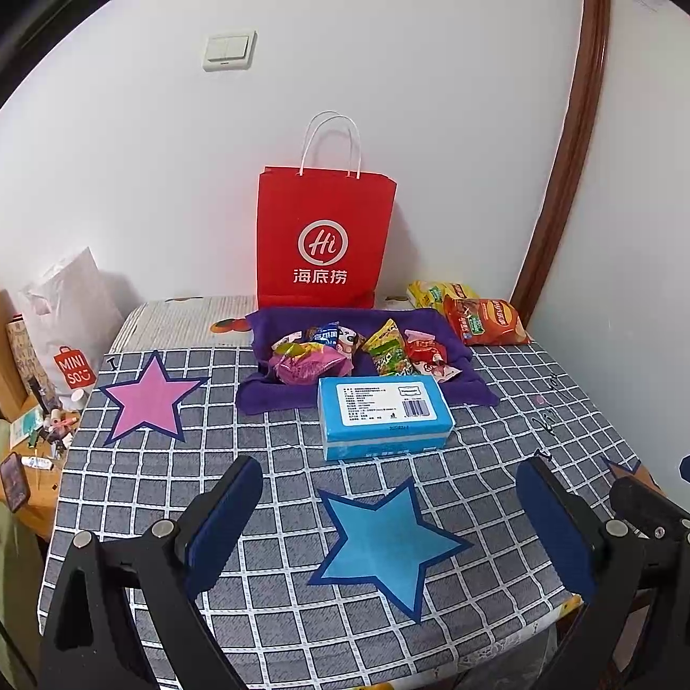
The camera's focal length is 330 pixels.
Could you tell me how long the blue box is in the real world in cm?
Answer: In the real world, the longest dimension of the blue box is about 16 cm.
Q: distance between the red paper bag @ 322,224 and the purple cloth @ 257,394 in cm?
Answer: The purple cloth @ 257,394 lies at a distance from the red paper bag @ 322,224 of about 29 cm.
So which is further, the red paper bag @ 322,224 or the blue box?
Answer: Checking the red paper bag @ 322,224 against the blue box, the farther from the camera turns out to be the red paper bag.
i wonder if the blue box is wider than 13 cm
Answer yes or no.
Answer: No
